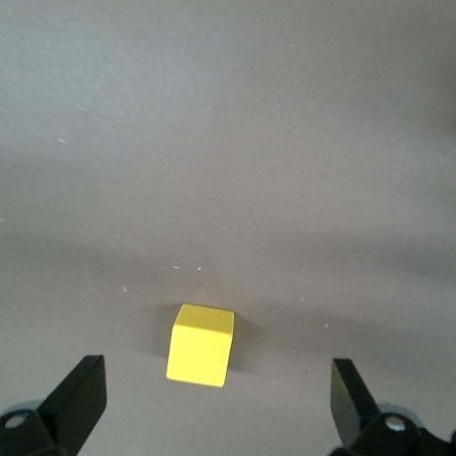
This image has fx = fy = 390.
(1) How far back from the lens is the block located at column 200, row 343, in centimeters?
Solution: 32.1 centimeters
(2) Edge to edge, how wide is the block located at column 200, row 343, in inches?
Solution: 2.0 inches
